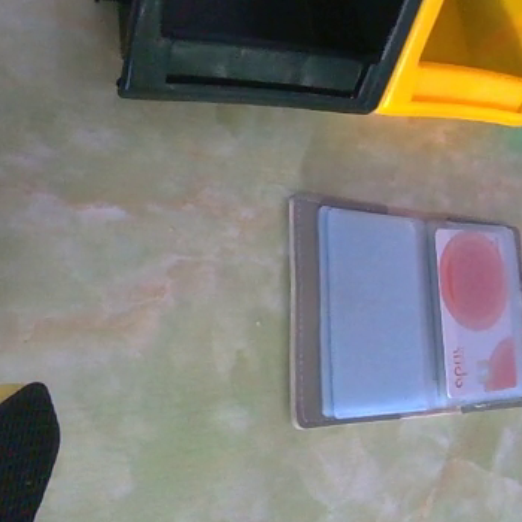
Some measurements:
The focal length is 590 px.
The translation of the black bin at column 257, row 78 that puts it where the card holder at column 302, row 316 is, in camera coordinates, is 2 centimetres right, 10 centimetres down and 2 centimetres forward.
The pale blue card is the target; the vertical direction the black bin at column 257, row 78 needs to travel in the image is down.
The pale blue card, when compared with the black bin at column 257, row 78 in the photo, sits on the right.
